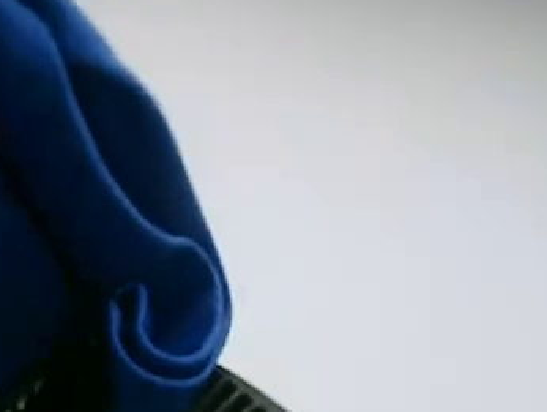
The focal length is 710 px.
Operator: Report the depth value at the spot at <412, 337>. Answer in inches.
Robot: 14.7
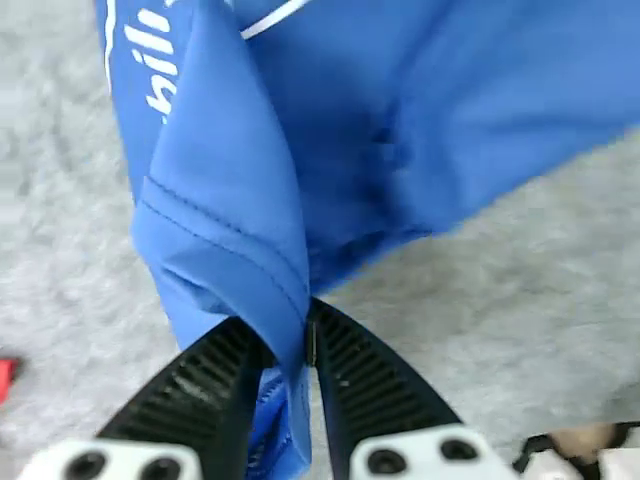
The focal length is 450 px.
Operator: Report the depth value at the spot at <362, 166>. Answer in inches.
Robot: 7.4
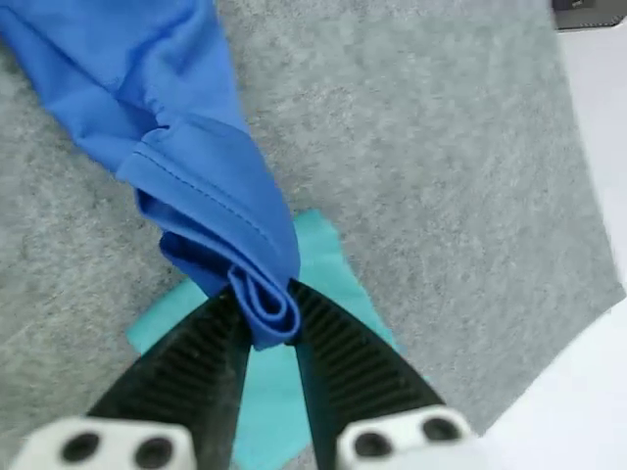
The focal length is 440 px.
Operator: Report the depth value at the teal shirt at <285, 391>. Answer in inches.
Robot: 12.7
